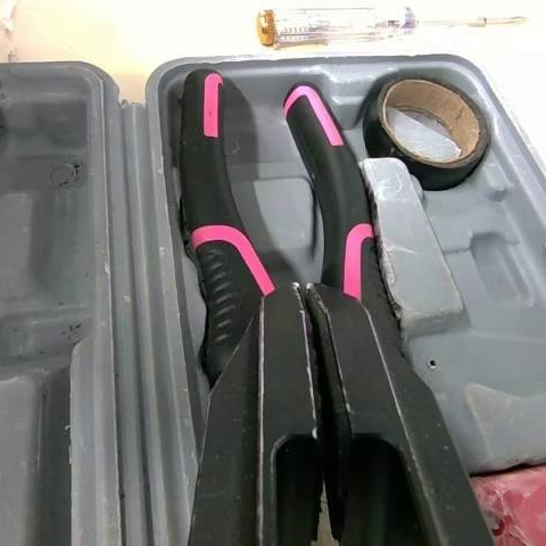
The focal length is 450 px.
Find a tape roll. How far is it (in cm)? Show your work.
Pixel: (439, 172)
Endpoints: (377, 98), (479, 162)
Apparent size = √((479 − 377)² + (162 − 98)²) = 120 px
Physical size ≈ 3.8 cm
Distance from the camera = focal length × physical size / apparent size = 450 × 3.8 / 120 = 14.2 cm
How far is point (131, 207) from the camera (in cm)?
10.6
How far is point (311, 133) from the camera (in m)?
0.135
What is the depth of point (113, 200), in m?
0.106
